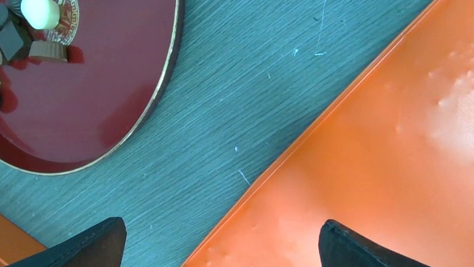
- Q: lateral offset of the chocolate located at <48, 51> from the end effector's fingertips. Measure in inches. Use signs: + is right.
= -6.1
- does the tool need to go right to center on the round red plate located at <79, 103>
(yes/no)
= No
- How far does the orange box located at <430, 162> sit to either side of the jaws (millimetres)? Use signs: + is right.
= 145
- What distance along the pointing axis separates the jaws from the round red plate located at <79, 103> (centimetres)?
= 19.3
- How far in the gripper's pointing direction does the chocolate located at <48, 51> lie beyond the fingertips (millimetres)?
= 208
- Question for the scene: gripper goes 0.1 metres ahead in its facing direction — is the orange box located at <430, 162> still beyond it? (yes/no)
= No
